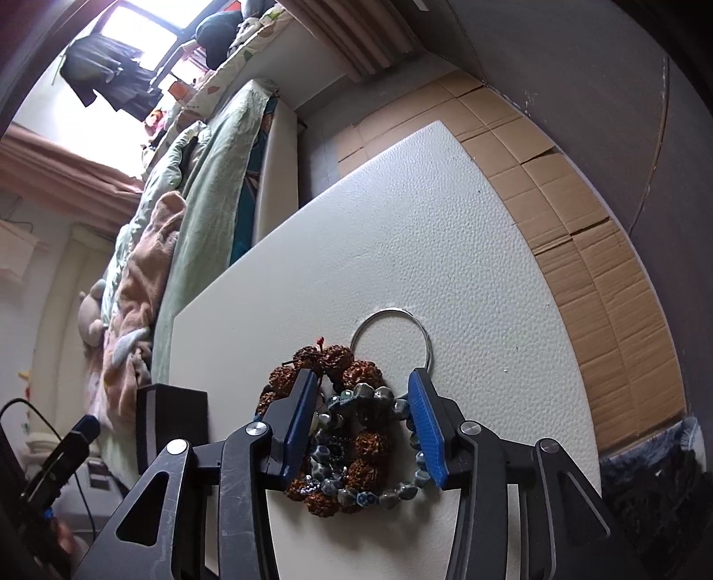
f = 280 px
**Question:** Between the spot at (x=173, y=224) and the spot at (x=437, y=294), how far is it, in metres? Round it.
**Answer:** 0.63 m

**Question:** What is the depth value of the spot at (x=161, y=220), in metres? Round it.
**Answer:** 0.52 m

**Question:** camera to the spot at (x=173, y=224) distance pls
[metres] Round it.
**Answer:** 0.51 m

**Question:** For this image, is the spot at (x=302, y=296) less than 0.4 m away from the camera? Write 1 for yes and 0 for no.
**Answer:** 1

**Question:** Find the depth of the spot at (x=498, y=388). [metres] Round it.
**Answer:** 0.10 m

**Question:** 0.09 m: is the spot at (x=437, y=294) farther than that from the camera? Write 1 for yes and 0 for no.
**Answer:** 1

